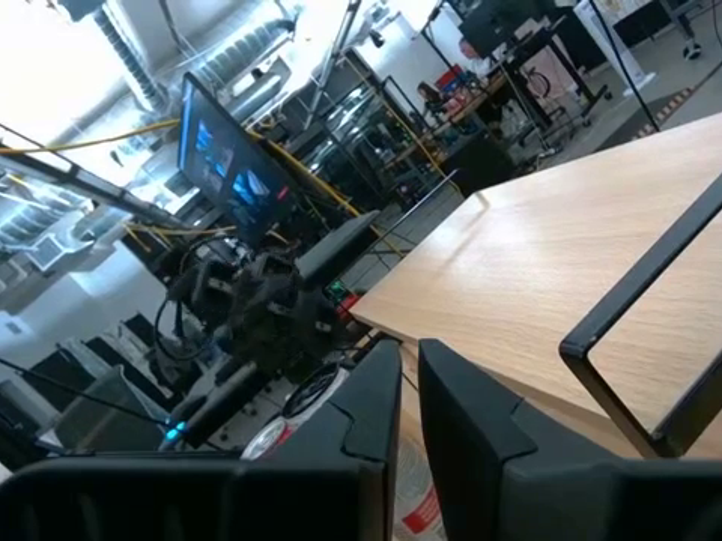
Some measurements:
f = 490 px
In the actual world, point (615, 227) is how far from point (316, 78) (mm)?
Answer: 4399 mm
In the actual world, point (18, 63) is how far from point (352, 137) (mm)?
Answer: 2402 mm
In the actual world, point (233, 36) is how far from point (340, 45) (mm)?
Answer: 907 mm
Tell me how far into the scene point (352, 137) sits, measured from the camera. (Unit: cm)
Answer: 428.7 cm
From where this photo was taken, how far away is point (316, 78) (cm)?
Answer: 428.6 cm
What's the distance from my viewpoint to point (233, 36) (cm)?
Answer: 413.5 cm
